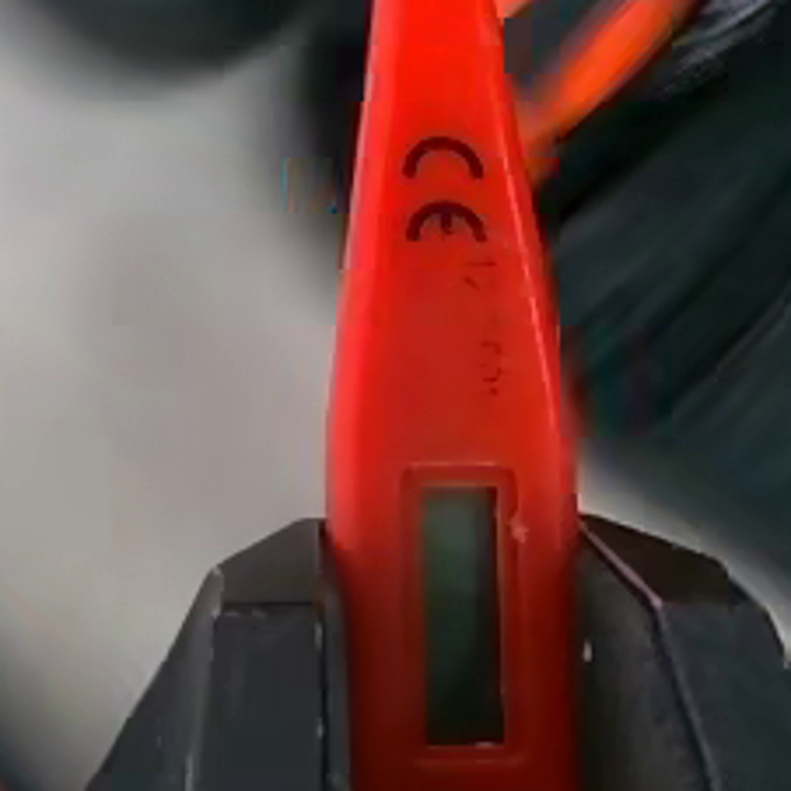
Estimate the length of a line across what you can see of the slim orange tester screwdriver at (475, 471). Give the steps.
Real size ≈ 1.6 cm
Edges: (327, 476), (572, 468)
Size in the image = sqrt((572 - 327)^2 + (476 - 468)^2) = 245 px
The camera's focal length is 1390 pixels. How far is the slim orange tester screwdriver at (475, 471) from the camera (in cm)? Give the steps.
Depth = focal length * real size / size in the image = 1390 * 1.6 / 245 = 9.1 cm
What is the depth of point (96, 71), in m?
0.203
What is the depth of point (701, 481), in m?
0.162
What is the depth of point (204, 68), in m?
0.200
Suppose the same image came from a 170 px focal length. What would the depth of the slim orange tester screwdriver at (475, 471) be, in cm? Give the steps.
Depth = focal length * real size / size in the image = 170 * 1.6 / 245 = 1.1 cm
